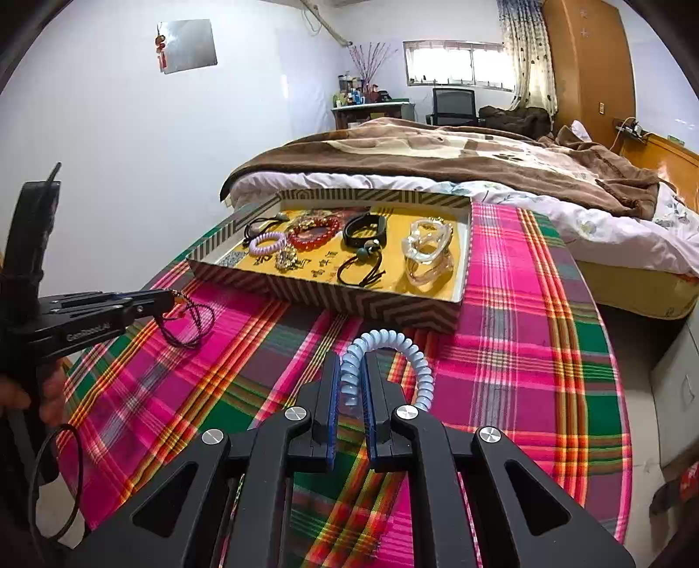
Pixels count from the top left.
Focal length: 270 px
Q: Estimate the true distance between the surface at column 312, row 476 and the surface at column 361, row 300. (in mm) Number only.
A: 136
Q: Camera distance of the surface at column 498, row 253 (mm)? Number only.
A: 279
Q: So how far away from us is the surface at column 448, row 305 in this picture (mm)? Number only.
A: 183
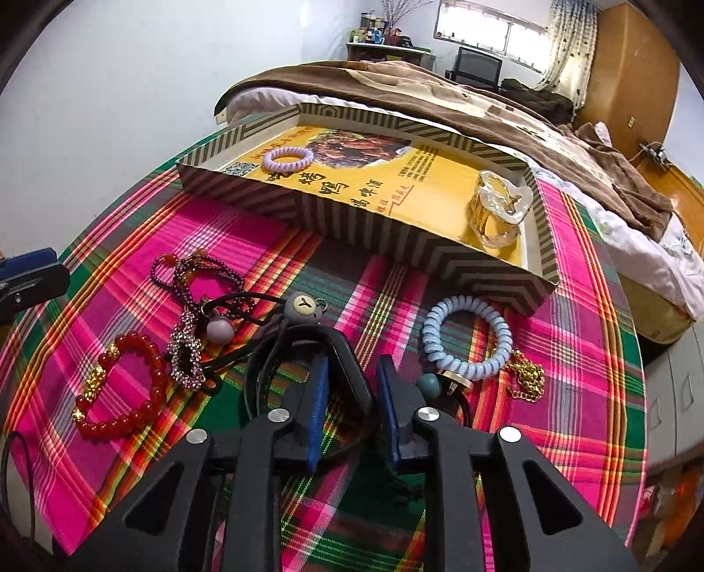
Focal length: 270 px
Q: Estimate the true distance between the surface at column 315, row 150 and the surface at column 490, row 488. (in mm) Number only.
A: 317
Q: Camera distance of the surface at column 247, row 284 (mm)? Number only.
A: 159
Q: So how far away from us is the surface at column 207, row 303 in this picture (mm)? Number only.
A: 131
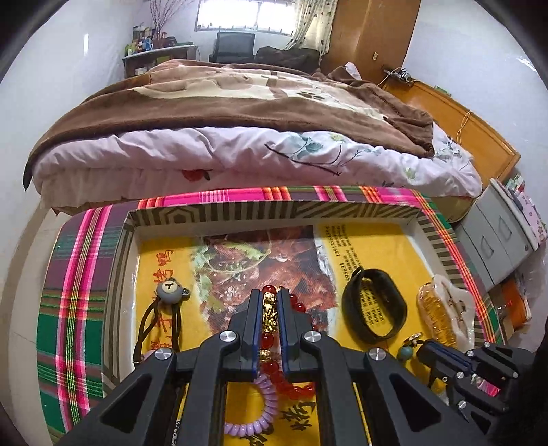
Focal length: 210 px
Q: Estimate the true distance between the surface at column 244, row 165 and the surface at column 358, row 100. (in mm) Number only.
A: 1183
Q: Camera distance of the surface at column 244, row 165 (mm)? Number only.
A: 433
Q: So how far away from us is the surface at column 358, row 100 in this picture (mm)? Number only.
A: 1084
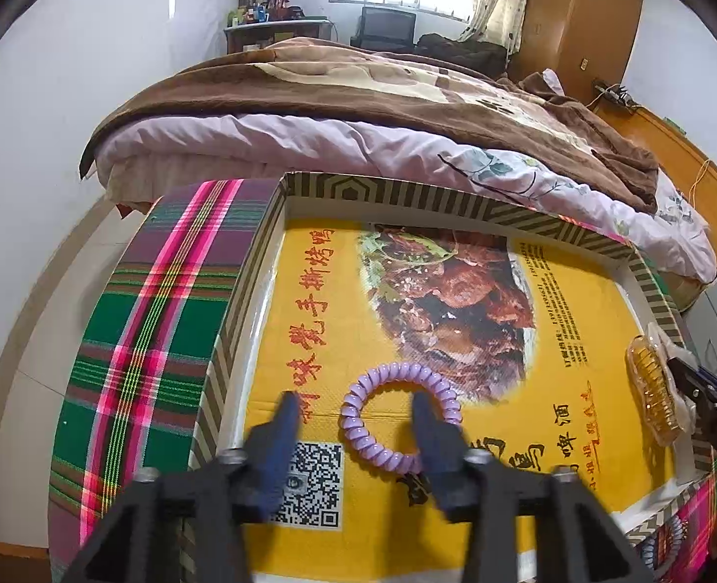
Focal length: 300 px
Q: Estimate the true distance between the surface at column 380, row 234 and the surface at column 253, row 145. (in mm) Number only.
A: 366
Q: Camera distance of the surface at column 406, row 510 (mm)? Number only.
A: 101
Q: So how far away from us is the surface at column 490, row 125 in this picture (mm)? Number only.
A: 627
